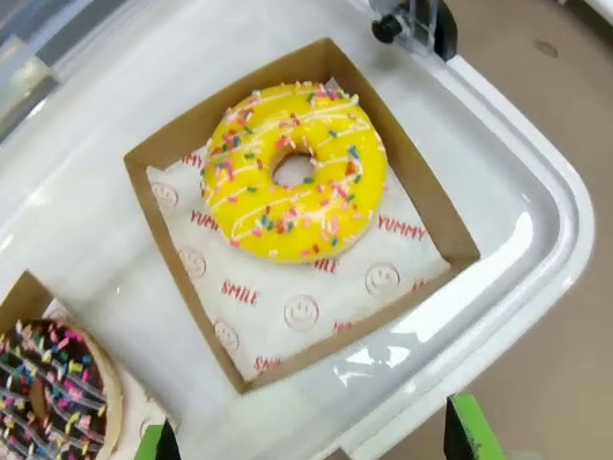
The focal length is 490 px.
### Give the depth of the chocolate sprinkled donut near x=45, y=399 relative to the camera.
8.7 inches or so.

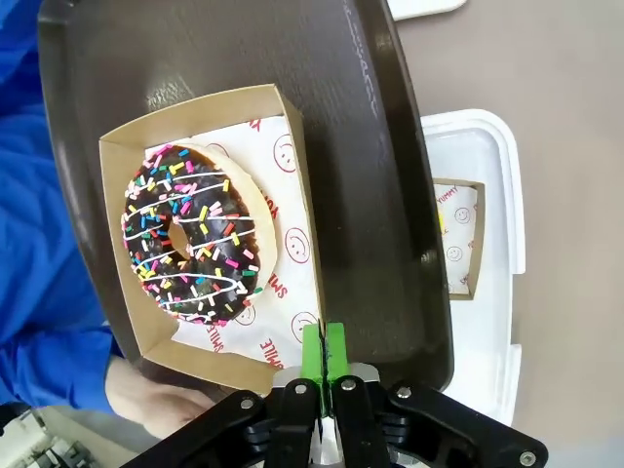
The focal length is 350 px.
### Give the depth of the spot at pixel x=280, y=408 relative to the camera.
3.7 inches or so.

